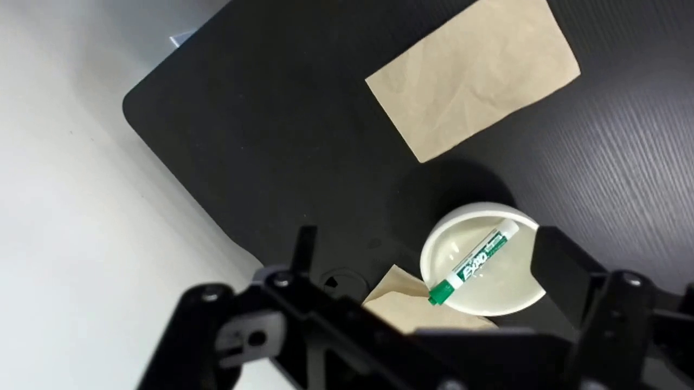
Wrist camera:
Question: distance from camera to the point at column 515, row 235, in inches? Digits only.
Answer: 16.4

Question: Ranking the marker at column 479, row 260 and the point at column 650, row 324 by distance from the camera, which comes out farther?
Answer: marker at column 479, row 260

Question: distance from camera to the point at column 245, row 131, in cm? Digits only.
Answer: 43.5

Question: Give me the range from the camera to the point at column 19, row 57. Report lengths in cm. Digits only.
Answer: 48.5

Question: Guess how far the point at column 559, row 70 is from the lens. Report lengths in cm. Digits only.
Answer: 35.6

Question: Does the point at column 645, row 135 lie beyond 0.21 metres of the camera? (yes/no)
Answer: Yes.

